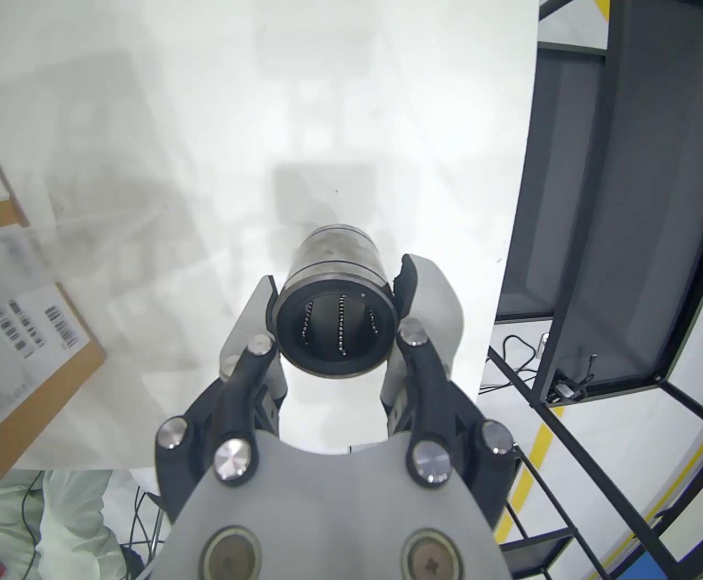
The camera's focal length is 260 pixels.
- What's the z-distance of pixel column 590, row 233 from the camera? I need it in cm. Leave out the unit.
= 43.7
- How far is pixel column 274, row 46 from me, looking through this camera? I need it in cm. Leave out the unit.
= 14.4
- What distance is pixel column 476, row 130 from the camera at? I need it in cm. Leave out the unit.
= 17.1
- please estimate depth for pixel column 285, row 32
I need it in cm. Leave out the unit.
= 14.2
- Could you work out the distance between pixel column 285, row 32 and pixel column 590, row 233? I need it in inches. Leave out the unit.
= 22.6
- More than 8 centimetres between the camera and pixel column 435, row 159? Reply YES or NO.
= YES
